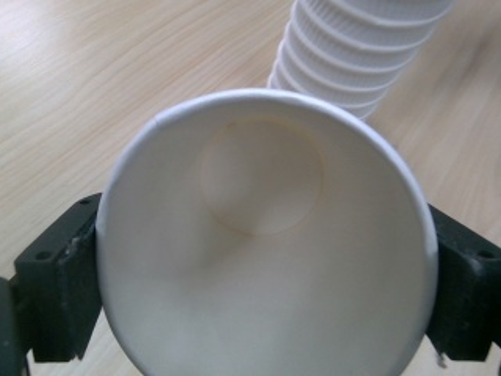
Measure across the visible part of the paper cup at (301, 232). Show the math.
Actual size ≈ 6.9 cm
Edges: (97, 232), (434, 232)
Apparent size = 434 - 97 = 337 px
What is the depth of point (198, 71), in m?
0.281
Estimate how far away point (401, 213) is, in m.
0.073
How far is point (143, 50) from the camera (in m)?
0.286
